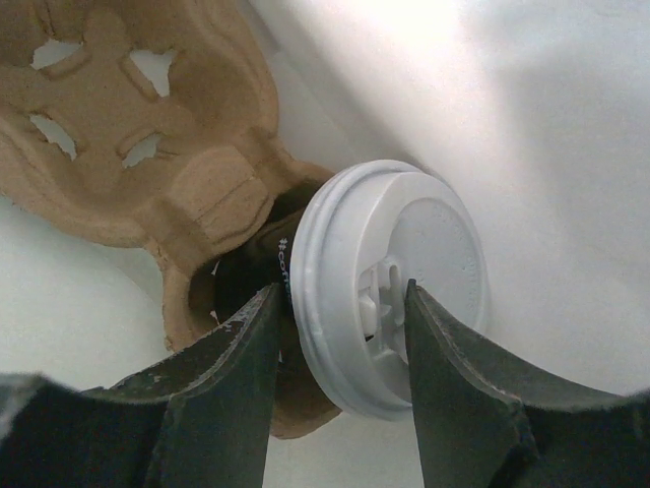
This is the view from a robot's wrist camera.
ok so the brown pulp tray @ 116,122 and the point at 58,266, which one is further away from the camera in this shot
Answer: The point at 58,266.
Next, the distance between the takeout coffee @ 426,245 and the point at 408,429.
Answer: 0.177 m.
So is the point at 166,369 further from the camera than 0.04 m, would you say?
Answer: Yes.
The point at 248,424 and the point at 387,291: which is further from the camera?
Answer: The point at 387,291.
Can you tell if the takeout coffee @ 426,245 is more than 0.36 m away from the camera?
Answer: No.
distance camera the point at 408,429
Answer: 0.283 m.
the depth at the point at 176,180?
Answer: 0.159 m.
